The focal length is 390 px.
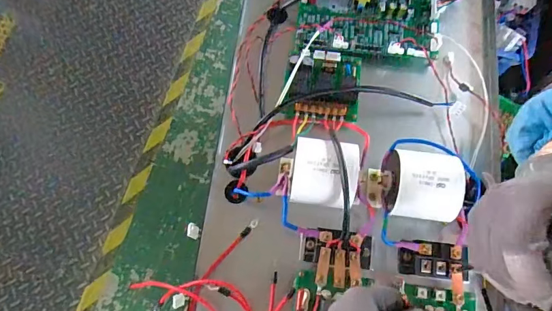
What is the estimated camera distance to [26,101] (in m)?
1.279

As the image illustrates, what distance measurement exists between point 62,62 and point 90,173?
0.411 meters

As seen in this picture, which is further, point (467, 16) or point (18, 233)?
point (18, 233)

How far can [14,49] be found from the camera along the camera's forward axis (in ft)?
4.371

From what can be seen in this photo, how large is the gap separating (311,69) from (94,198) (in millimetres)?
920

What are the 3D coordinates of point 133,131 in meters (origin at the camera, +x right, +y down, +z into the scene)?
(-0.448, -0.074, 1.240)

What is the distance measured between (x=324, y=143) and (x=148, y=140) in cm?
90.7

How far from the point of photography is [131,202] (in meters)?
1.183

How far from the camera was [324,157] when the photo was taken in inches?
17.45

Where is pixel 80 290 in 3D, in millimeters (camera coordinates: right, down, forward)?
(-547, 375, 1102)

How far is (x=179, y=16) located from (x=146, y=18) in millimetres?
118

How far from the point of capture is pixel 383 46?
0.550m

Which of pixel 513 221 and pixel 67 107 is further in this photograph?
pixel 67 107

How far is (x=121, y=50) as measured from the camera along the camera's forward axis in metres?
1.333

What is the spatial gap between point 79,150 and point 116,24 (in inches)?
18.20

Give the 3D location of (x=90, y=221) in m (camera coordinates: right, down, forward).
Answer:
(-0.544, 0.195, 1.162)

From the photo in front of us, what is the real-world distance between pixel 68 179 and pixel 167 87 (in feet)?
1.358

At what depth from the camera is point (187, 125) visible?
126.2cm

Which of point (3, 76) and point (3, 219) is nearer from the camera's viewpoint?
point (3, 219)

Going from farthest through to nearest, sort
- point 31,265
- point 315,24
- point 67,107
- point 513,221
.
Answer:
point 67,107 > point 31,265 > point 315,24 > point 513,221

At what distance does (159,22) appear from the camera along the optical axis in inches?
53.96

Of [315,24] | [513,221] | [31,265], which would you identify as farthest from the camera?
[31,265]

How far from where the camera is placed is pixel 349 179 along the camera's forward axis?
428mm
